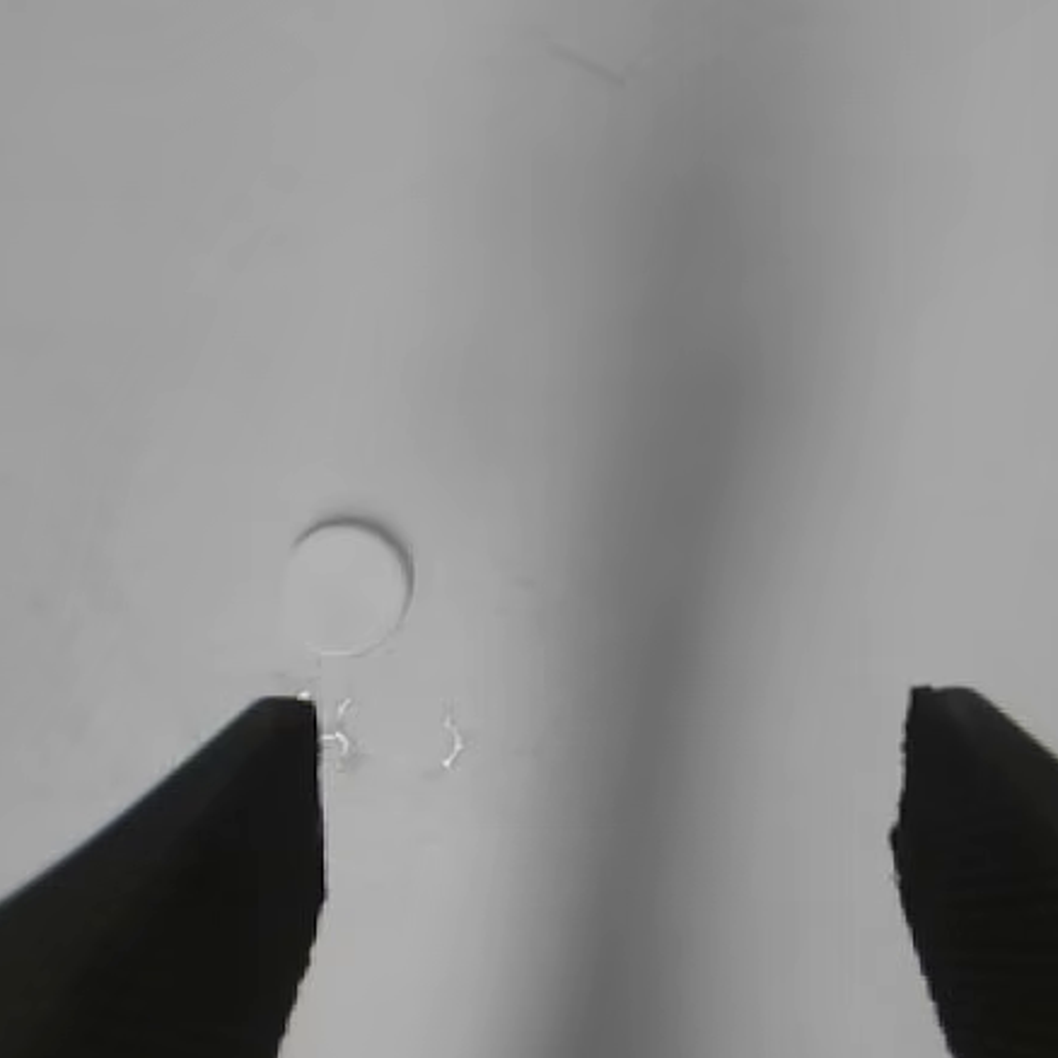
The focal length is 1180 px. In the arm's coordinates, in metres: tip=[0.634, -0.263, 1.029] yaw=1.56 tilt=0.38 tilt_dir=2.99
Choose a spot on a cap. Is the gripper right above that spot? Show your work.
Cap: at (353, 588)
Spot straight below the gripper: (562, 582)
Gap right in the image ≈ -0.063 m
Gap up in the image ≈ -0.001 m
Image right, in the arm's axes = (cos(yaw), sin(yaw)) = (cos(1.56), sin(1.56)) = (0.011, 1.000)
Image up, in the arm's axes = (-sin(yaw), cos(yaw)) = (-1.000, 0.011)
Move = gap right × image right + gap up × image up = -0.063 × (0.011, 1.000) + (-0.001) × (-1.000, 0.011) = (0.000, -0.063) m
Target = tip + move = (0.634, -0.263) + (0.000, -0.063) = (0.634, -0.326) m
Length of the move = √(0.000² + (-0.063)²) = 0.063 m
Lined up (within 0.02 m)? 0.063 ≥ 0.02, so no
